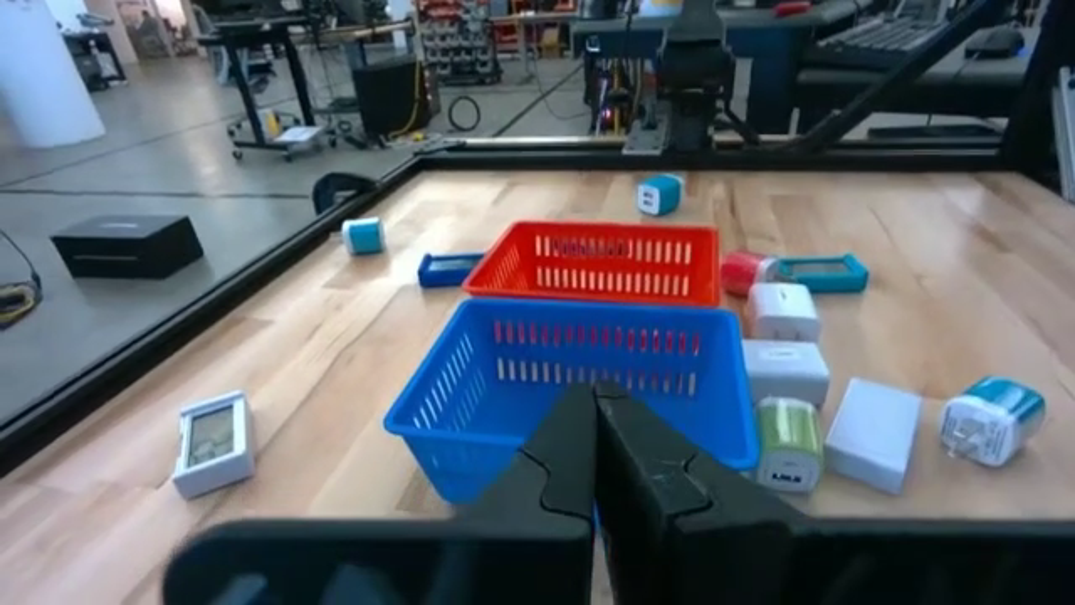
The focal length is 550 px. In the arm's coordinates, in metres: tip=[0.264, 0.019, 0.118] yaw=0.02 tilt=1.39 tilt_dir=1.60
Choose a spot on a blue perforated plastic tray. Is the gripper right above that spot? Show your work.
Blue perforated plastic tray: pixel (521, 347)
Going straight down, the gripper lands: below the image
Offset right in the image ≈ -0.030 m
Offset up in the image ≈ 0.182 m
Image right, in the arm's axes = (cos(yaw), sin(yaw)) = (cos(0.02), sin(0.02)) = (1.000, 0.020)
Image up, in the arm's axes = (-sin(yaw), cos(yaw)) = (-0.020, 1.000)
Move = offset right × image right + offset up × image up = -0.030 × (1.000, 0.020) + 0.182 × (-0.020, 1.000) = (-0.034, 0.181) m
New position = tip + move = (0.264, 0.019) + (-0.034, 0.181) = (0.230, 0.200) m
Length of the move = √((-0.034)² + 0.181²) = 0.184 m
Lined up (within 0.02 m)? 0.184 ≥ 0.02, so no
